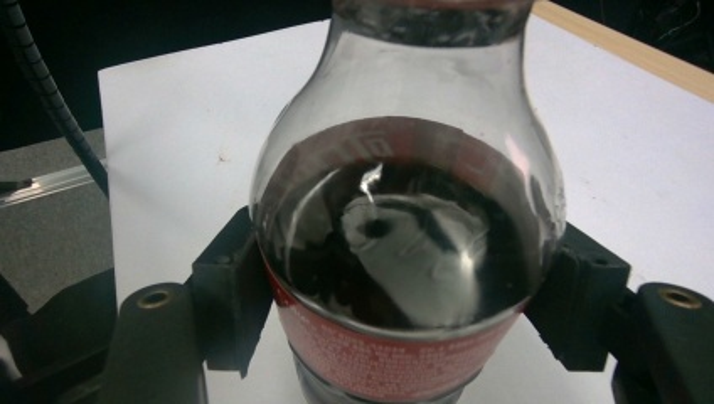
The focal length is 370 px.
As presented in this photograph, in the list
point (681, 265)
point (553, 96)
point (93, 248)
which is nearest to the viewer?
point (681, 265)

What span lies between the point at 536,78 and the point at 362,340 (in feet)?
1.213

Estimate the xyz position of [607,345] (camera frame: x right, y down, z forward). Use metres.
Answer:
(0.052, 0.030, 0.075)

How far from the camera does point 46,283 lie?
939 mm

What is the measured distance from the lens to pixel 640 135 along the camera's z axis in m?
0.297

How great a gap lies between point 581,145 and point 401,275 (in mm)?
290

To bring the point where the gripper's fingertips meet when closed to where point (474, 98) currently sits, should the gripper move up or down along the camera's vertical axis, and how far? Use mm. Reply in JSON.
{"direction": "up", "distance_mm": 24}

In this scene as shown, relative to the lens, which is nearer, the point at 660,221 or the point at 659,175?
the point at 660,221

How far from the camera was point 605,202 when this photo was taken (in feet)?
0.823

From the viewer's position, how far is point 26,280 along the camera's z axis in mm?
948

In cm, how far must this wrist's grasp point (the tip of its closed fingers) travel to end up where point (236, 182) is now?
19.2

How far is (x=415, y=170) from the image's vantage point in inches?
2.56

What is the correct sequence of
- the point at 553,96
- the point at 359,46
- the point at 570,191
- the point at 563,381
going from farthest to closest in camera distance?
the point at 553,96, the point at 570,191, the point at 563,381, the point at 359,46

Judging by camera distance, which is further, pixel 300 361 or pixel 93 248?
pixel 93 248

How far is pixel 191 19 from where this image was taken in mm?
720

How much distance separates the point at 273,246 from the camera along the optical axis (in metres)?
0.074

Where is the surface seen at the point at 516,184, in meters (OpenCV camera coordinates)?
(0.030, -0.003, 0.068)

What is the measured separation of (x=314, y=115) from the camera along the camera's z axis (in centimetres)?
7.0

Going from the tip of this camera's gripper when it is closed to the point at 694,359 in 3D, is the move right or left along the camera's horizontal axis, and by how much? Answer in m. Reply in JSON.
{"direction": "right", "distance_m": 0.041}

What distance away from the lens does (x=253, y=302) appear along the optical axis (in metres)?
0.083

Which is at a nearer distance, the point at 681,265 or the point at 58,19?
the point at 681,265

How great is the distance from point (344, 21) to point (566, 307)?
0.074 meters

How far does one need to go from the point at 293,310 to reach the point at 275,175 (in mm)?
28

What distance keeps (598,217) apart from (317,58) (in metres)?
0.307

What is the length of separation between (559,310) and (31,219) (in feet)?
4.637

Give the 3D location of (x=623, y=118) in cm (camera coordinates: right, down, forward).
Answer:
(23.1, -7.1, 31.3)

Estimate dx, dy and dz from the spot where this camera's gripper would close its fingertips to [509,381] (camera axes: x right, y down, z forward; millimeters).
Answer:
(66, 82, 66)
